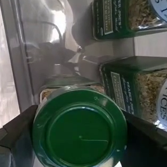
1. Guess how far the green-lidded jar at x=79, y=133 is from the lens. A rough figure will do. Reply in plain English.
The estimated depth of the green-lidded jar at x=79, y=133 from the camera is 8 centimeters.
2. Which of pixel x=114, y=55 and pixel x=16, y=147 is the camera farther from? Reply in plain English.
Of pixel x=114, y=55 and pixel x=16, y=147, the more remote from the camera is pixel x=114, y=55.
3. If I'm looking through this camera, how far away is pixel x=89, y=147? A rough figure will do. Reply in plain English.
From where the picture was taken, pixel x=89, y=147 is about 8 centimeters away.
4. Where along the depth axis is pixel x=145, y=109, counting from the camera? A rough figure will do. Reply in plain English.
From the viewpoint of this photo, pixel x=145, y=109 is 12 centimeters away.
